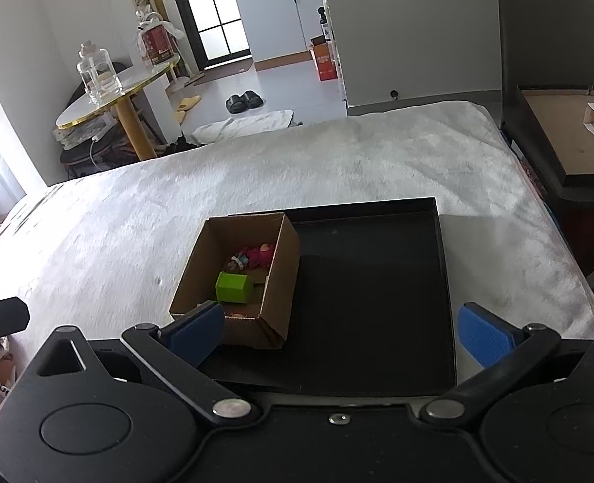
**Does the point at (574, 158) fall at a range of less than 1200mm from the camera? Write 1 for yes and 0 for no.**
1

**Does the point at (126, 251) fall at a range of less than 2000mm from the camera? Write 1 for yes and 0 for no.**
1

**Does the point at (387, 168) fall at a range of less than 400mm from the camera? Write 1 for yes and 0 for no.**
0

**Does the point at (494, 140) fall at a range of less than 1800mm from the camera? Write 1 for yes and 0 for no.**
1

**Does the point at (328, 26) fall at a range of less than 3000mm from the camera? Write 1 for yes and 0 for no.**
1

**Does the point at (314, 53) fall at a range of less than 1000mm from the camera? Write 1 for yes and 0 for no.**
0

